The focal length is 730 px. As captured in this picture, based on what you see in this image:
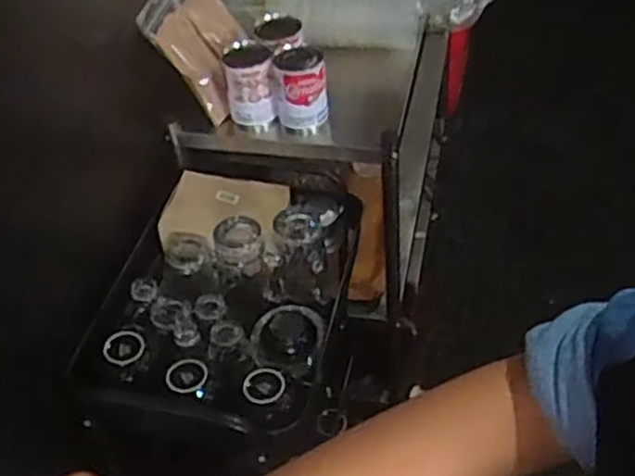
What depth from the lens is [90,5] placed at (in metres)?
0.889

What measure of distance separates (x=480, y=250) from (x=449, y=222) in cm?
12.4

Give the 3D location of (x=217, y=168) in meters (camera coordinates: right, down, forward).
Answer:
(-0.148, -0.103, 1.083)

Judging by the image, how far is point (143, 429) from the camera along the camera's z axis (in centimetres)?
85.1

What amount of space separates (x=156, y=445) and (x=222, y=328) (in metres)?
0.161

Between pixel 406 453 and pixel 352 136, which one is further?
pixel 352 136

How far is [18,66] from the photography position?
34.43 inches

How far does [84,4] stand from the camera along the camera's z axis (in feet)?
2.901

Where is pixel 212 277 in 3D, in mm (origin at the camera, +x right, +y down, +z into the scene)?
(-143, 54, 1002)

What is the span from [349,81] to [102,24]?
438 mm

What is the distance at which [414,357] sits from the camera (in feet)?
5.366

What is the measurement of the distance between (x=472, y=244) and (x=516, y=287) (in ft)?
0.636

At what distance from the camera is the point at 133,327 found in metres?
0.920

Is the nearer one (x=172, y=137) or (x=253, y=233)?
(x=253, y=233)

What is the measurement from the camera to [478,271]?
2010 millimetres

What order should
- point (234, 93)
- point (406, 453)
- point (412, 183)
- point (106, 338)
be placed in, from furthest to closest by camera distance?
point (412, 183) → point (234, 93) → point (106, 338) → point (406, 453)

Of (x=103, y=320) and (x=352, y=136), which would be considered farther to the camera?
(x=352, y=136)

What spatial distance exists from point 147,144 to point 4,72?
233mm

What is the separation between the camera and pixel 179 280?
3.254 ft

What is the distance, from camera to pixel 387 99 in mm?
1264

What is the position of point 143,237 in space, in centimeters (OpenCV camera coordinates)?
(-25.0, -0.1, 105.7)

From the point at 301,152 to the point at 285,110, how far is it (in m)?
0.064

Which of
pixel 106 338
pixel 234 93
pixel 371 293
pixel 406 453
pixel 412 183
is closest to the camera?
pixel 406 453
